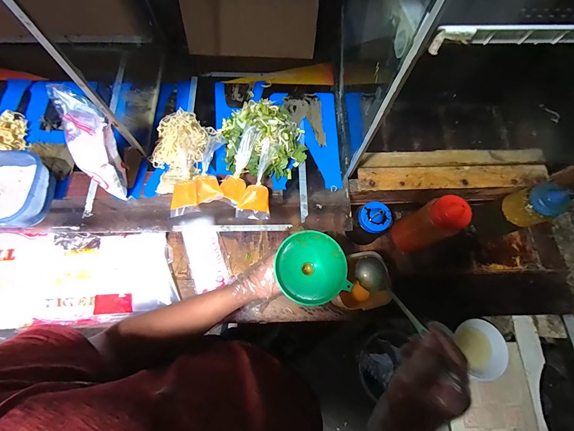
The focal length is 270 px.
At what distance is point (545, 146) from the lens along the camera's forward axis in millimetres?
617

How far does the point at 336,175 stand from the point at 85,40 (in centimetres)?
60.6

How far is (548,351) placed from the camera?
1.026 metres

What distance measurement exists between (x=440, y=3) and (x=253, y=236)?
47.9cm

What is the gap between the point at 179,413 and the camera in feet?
0.802

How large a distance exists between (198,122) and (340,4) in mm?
360

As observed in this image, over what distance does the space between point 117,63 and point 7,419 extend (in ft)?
2.060

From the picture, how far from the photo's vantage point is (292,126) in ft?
1.671

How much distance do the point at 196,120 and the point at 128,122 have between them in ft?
0.455

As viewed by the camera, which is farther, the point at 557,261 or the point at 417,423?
the point at 557,261

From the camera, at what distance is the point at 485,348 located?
777 mm

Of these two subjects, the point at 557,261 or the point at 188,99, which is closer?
the point at 188,99

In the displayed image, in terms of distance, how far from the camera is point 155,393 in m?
0.250

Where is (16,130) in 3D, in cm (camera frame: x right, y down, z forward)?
(-48.8, -15.3, 49.0)

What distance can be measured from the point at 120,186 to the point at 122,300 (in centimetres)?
24.1

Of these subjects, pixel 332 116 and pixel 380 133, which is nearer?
pixel 332 116

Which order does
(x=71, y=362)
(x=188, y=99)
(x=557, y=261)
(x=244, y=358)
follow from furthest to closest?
(x=557, y=261) → (x=188, y=99) → (x=244, y=358) → (x=71, y=362)

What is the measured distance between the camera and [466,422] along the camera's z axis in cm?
75.7

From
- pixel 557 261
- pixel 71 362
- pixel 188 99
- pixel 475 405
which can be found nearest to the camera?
pixel 71 362

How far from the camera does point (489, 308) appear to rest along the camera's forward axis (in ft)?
1.865

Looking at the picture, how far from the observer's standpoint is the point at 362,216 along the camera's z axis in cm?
50.8

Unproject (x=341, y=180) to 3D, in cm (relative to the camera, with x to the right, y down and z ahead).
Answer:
(10.0, -6.4, 49.9)

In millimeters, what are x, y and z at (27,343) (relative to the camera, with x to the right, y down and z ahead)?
(-279, 138, 291)
